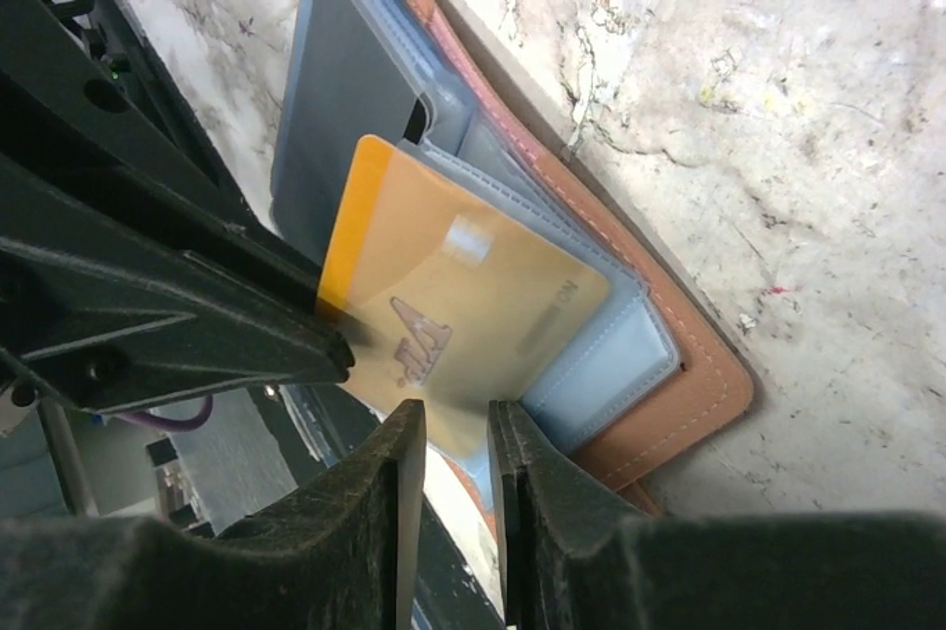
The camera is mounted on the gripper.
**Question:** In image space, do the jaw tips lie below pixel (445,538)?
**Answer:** no

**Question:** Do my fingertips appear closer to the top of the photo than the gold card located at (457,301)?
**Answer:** no

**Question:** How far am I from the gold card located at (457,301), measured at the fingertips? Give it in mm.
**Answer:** 33 millimeters

